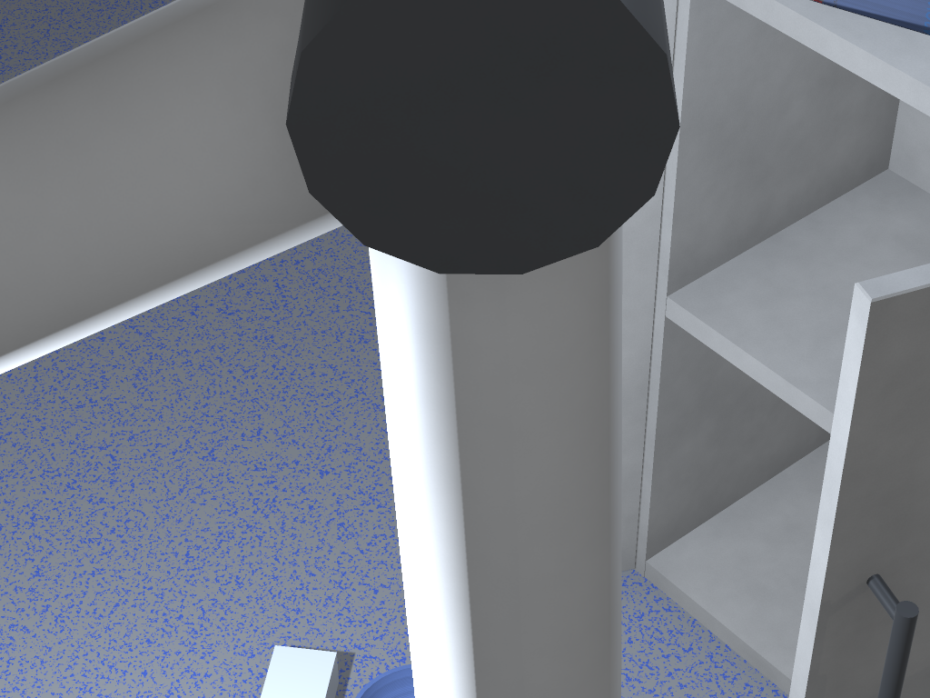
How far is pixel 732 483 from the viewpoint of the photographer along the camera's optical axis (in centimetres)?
143.2

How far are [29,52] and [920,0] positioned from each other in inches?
43.39

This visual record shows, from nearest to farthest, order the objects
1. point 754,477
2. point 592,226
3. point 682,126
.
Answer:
1. point 592,226
2. point 682,126
3. point 754,477

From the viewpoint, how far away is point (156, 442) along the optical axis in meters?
1.52

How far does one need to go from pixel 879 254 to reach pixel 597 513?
2.002 feet

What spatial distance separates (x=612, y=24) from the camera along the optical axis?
54.7cm

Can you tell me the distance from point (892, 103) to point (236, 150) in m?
0.80

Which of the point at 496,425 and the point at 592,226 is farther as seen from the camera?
the point at 496,425

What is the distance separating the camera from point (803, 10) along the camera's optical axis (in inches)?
41.32

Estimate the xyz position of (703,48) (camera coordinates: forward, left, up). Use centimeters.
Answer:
(114.0, -13.3, 16.8)

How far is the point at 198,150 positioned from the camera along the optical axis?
1.954ft

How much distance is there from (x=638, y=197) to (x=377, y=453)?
0.94 meters

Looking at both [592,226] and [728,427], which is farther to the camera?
[728,427]

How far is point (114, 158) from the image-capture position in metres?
0.60

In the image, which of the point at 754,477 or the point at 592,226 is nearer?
the point at 592,226

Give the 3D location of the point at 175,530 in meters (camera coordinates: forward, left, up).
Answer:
(1.453, 0.206, -0.129)

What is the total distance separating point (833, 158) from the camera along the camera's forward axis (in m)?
1.29

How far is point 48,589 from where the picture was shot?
4.631 ft

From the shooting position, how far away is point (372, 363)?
1.58 m

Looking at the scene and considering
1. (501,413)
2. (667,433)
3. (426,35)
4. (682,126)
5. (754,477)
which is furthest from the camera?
(754,477)

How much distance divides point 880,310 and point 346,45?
398 mm

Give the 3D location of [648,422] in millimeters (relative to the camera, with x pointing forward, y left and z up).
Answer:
(1327, -119, -48)

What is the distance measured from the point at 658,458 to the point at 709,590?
108 mm
